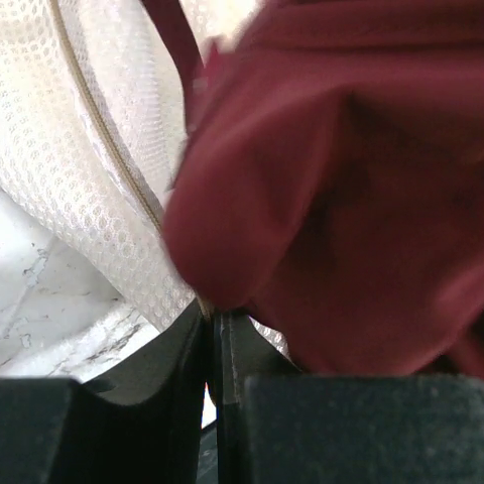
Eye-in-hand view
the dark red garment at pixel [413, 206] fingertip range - 3 inches.
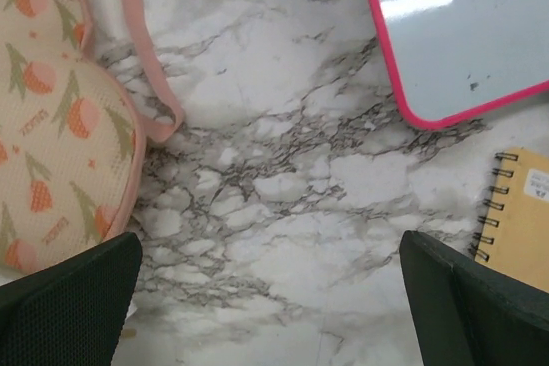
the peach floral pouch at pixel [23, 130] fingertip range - 9 inches.
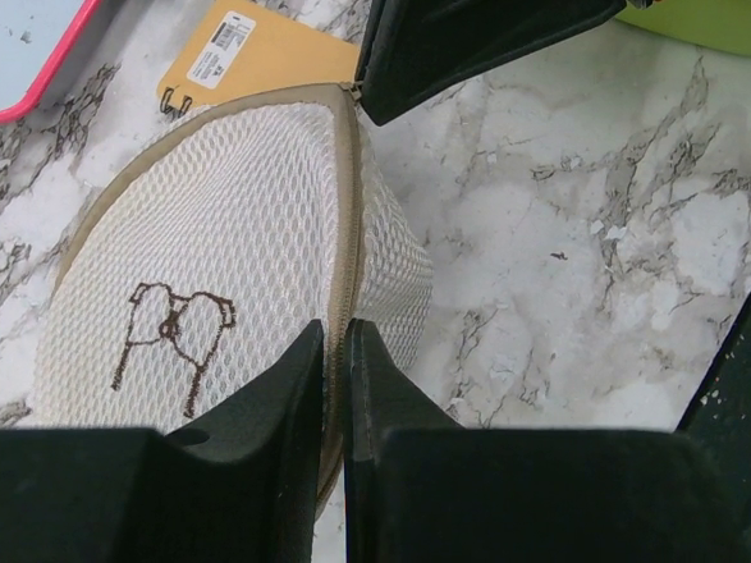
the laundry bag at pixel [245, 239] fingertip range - 2 inches.
